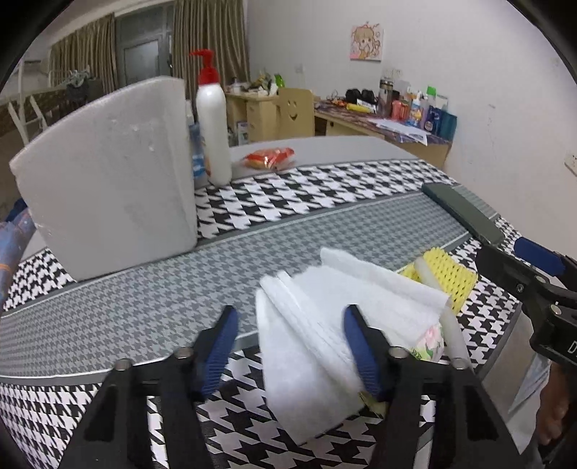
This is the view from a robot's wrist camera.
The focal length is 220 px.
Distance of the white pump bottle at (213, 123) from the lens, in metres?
about 0.232 metres
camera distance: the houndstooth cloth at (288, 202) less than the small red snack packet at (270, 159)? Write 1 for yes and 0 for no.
1
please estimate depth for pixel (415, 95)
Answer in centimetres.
about 81.5 centimetres
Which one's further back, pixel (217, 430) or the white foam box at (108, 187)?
the white foam box at (108, 187)
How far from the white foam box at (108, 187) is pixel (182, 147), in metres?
about 0.088 metres
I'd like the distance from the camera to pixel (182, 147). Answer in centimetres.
about 18.4 centimetres
